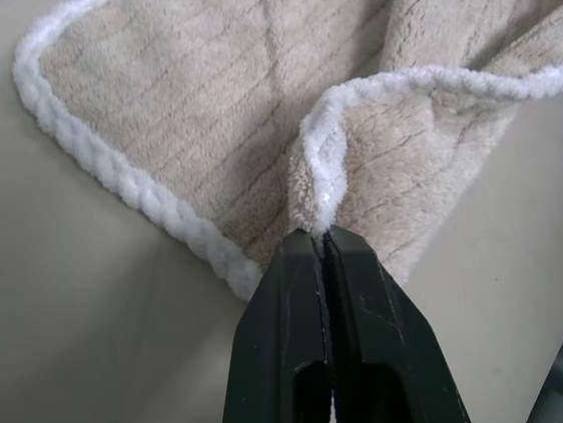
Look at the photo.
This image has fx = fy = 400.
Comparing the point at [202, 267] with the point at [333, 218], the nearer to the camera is the point at [333, 218].
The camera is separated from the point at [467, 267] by 13.5 cm.
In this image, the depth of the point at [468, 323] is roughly 13.0 cm.
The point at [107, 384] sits 10.7 cm from the camera.
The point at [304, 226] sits 9.1 cm from the camera.
